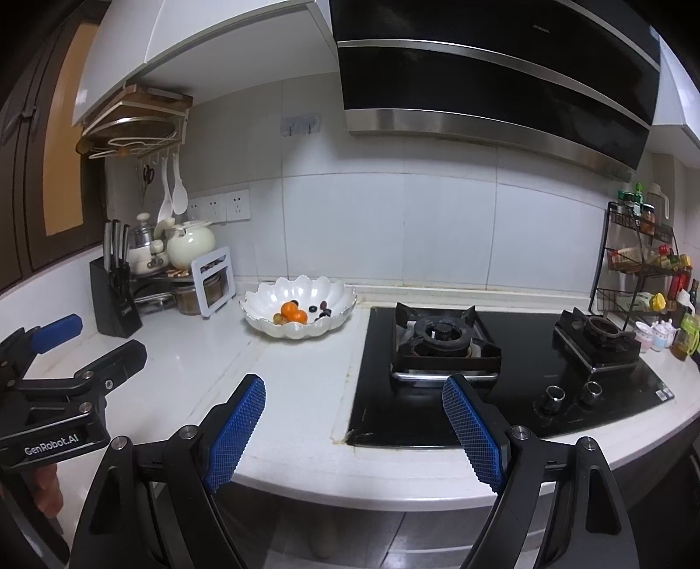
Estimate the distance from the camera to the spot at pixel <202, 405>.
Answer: 381 mm
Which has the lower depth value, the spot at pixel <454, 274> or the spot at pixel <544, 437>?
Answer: The spot at pixel <544, 437>
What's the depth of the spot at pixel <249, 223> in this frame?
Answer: 749 mm
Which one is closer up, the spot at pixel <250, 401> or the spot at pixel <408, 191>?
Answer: The spot at pixel <250, 401>
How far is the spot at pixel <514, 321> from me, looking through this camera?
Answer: 636 mm
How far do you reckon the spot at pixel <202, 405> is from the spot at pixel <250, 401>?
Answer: 379 mm
